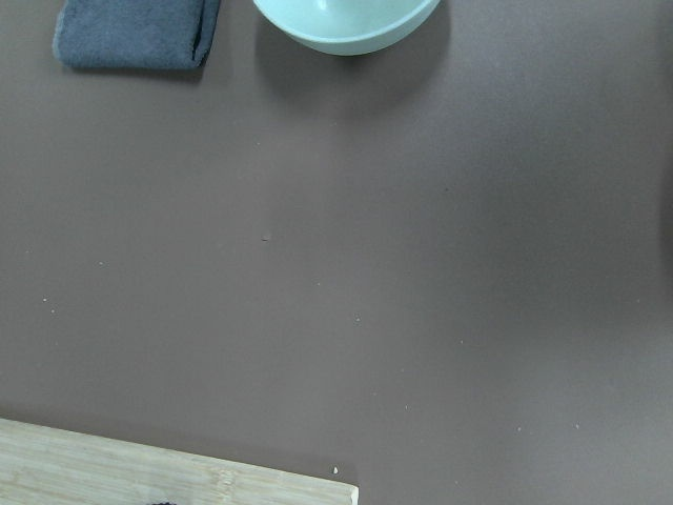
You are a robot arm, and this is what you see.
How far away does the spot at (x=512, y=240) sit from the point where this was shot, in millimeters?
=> ~305 millimeters
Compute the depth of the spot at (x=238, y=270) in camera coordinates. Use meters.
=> ~0.343 meters
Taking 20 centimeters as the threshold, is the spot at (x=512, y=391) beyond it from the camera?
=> Yep
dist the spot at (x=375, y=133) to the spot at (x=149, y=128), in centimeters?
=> ~17.2 centimeters
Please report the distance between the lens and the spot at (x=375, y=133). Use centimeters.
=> ~32.9 centimeters
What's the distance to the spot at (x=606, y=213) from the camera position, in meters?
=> ~0.295 meters
